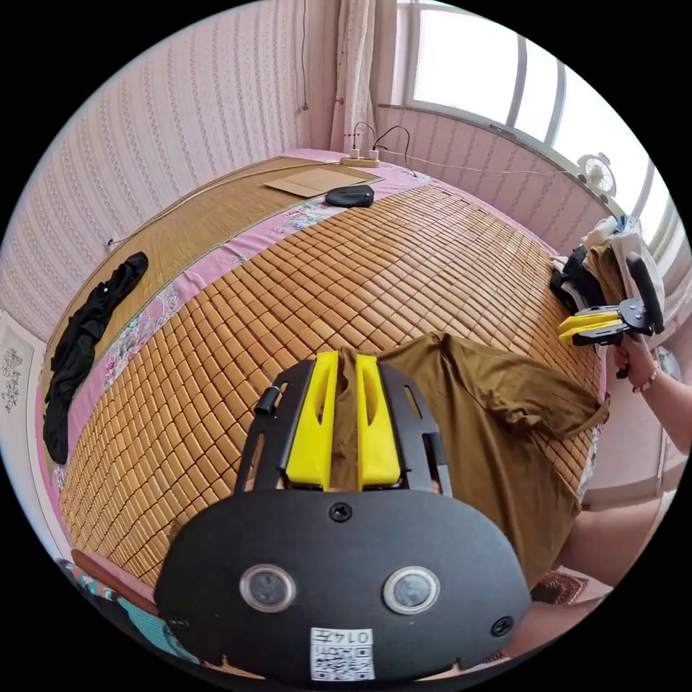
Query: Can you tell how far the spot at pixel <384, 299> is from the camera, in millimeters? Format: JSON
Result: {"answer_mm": 364}
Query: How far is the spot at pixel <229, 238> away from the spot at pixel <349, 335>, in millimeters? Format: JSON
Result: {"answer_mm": 474}
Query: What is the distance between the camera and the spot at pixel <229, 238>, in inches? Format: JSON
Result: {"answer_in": 18.4}
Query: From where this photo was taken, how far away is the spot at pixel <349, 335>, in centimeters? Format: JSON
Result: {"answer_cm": 32.8}
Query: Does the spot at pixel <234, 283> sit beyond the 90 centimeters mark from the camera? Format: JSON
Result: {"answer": false}
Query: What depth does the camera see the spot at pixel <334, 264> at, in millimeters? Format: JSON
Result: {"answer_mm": 408}
